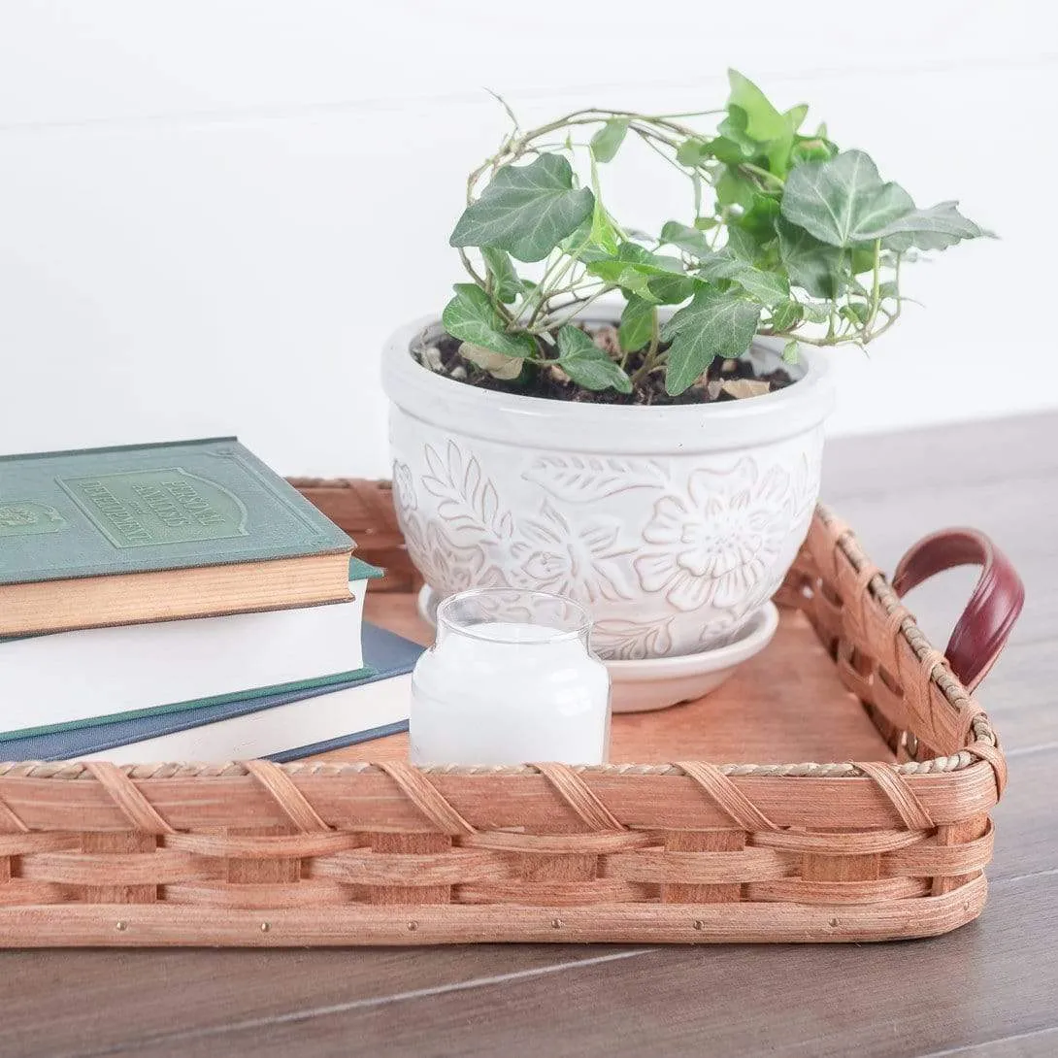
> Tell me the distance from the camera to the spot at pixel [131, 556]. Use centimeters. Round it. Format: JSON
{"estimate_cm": 73}
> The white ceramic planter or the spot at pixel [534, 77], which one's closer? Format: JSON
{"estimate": "white ceramic planter"}
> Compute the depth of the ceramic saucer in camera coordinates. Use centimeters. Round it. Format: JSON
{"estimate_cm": 83}
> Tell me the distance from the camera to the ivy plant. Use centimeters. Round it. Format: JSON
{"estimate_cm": 77}
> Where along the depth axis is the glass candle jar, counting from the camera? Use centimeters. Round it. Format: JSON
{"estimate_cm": 73}
